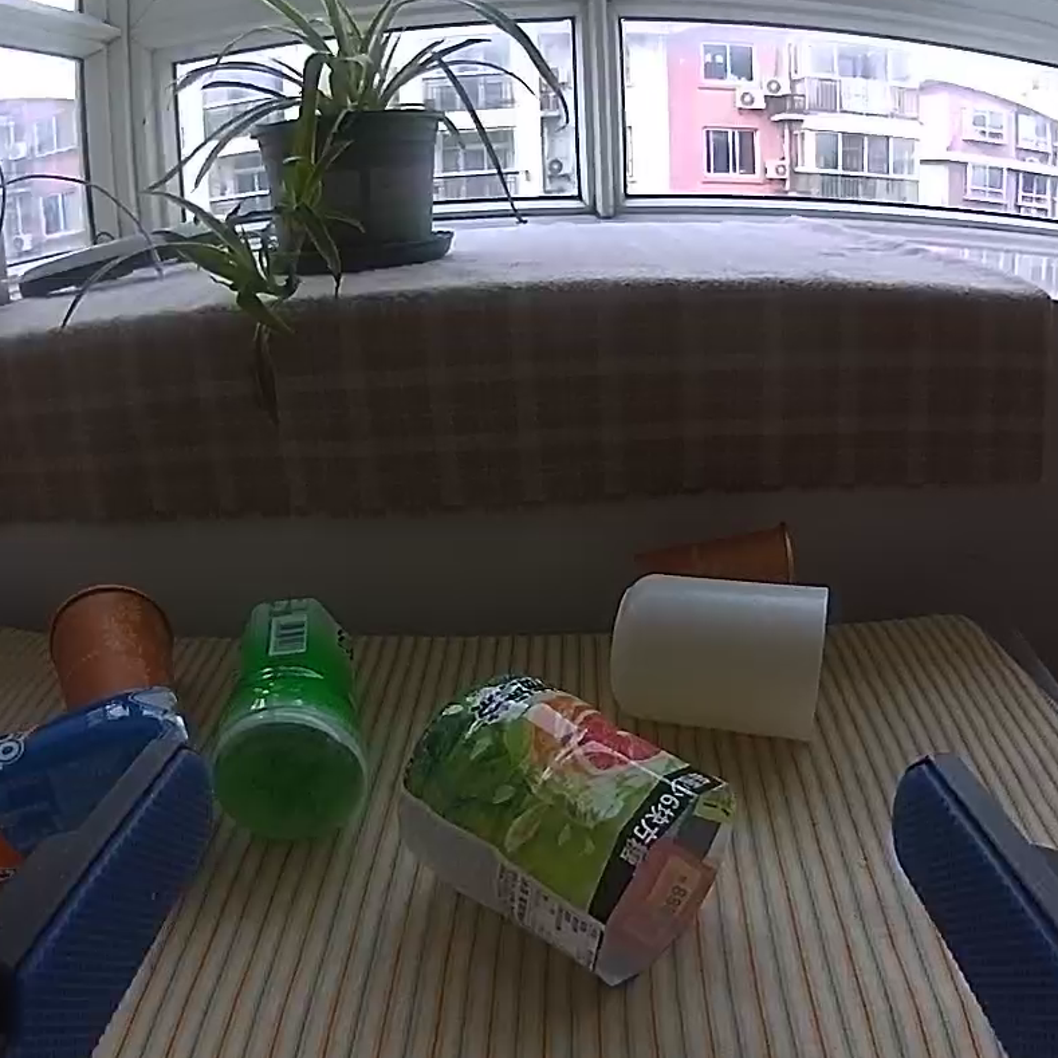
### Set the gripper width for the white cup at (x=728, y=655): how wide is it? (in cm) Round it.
9 cm.

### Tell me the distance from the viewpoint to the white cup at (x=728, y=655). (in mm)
355 mm.

